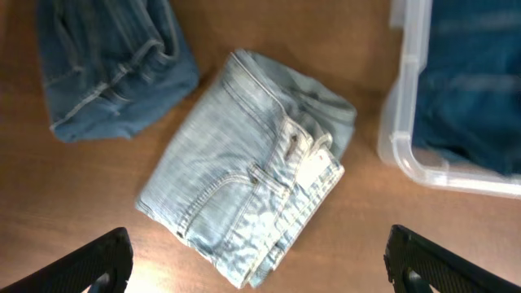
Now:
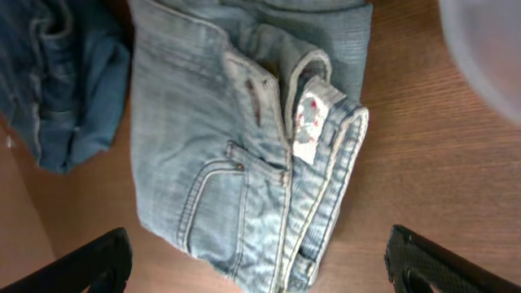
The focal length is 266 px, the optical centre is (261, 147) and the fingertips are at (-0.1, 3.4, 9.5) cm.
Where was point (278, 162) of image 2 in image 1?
[287, 183]
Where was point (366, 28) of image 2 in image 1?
[351, 135]
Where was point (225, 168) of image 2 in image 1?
[244, 179]
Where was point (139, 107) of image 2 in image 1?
[197, 121]
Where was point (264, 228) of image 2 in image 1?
[258, 223]
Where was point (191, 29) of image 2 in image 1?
[265, 97]
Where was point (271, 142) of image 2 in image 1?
[287, 170]
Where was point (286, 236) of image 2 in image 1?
[271, 231]
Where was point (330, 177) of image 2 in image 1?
[313, 200]
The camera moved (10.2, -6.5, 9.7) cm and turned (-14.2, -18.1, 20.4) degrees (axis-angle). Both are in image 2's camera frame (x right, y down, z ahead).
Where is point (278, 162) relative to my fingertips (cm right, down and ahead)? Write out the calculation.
Same point in image 1: (287, 183)
Lens distortion: small
With the camera's turn undone = (287, 183) rotated by (14.2, 18.1, -20.4) degrees = (376, 89)
Shift in x = 376 − 278 = 98 px
Pixels from centre = 376 − 261 = 115 px
Depth = (focal length × move right − pixels from centre × move ahead) / shift = (266 × 10.2 − 115 × 9.7) / 98 = (2713.2 − 1115.5) / 98 = 1597.7 / 98 = 16.3 cm
Right of the camera = (x − centre x) × depth / focal length = (278 − 261) × 16.3 / 266 = 1.0 cm
Down from the camera = (y − centre y) × depth / focal length = (162 − 147) × 16.3 / 266 = 0.9 cm
From the fingertips = (right, down, depth) − fingertips = (1.0, 0.9, 16.3) − (-0.1, 3.4, 9.5) = (1.1, -2.5, 6.8) cm
Between the fingers? no
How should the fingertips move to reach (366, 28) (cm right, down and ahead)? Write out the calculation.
Same point in image 1: (351, 135)
Lens distortion: small
With the camera's turn undone = (351, 135) rotated by (14.2, 18.1, -20.4) degrees = (442, 2)
Shift in x = 442 − 366 = 76 px
Pixels from centre = 442 − 261 = 181 px
Depth = (focal length × move right − pixels from centre × move ahead) / shift = (266 × 10.2 − 181 × 9.7) / 76 = (2713.2 − 1755.7) / 76 = 957.5 / 76 = 12.6 cm
Right of the camera = (x − centre x) × depth / focal length = (366 − 261) × 12.6 / 266 = 5.0 cm
Down from the camera = (y − centre y) × depth / focal length = (28 − 147) × 12.6 / 266 = -5.6 cm
From the fingertips = (right, down, depth) − fingertips = (5.0, -5.6, 12.6) − (-0.1, 3.4, 9.5) = (5.1, -9.0, 3.1) cm
Between the fingers? no
